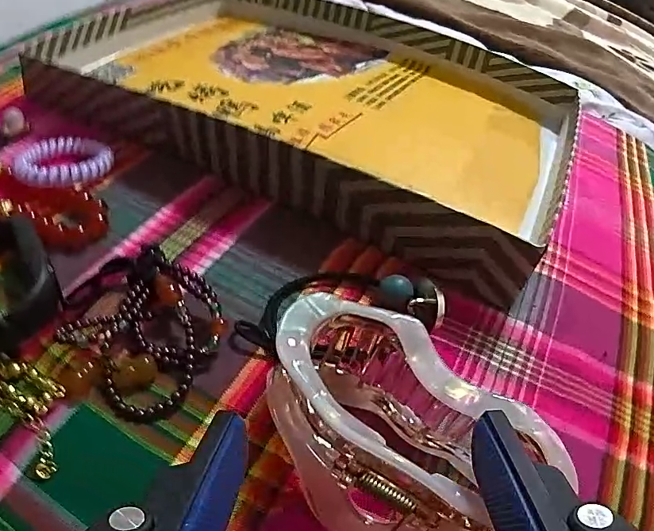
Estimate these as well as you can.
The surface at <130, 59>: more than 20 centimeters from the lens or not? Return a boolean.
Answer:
True
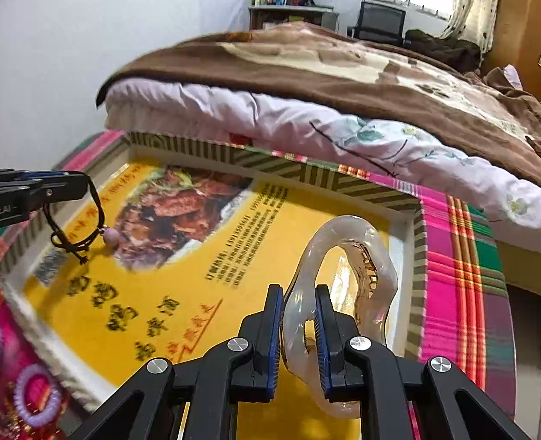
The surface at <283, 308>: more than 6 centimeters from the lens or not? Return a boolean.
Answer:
True
